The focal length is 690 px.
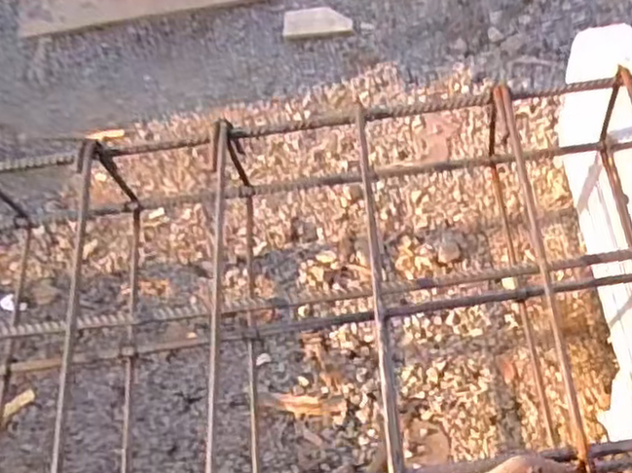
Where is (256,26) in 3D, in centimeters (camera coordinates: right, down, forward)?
(-8.3, -31.0, 107.5)

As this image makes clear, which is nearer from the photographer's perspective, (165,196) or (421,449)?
(421,449)

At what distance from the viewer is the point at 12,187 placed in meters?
0.974

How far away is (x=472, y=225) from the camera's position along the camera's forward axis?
888 millimetres

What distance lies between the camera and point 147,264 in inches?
36.61

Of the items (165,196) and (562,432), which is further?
(165,196)

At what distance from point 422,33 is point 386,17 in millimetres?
63

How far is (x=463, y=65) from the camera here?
3.265 ft

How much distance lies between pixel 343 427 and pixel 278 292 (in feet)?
0.636

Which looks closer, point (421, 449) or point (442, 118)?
point (421, 449)

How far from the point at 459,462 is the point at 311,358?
21.5 centimetres

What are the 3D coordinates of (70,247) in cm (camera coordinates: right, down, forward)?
(-31.9, 1.7, 97.7)

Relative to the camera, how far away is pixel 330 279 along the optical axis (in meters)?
0.884

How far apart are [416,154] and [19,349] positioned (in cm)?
55.6

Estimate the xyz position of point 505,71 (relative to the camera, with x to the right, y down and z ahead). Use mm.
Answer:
(272, -235, 975)

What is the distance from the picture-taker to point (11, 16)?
1118 millimetres

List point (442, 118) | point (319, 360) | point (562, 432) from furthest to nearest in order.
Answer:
point (442, 118), point (319, 360), point (562, 432)

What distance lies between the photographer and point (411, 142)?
956 mm

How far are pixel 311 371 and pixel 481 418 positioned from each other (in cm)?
21.0

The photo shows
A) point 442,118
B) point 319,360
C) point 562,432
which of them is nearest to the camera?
point 562,432

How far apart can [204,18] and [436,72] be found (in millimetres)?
357

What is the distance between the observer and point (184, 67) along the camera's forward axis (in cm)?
106.0

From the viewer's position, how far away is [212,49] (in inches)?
42.02
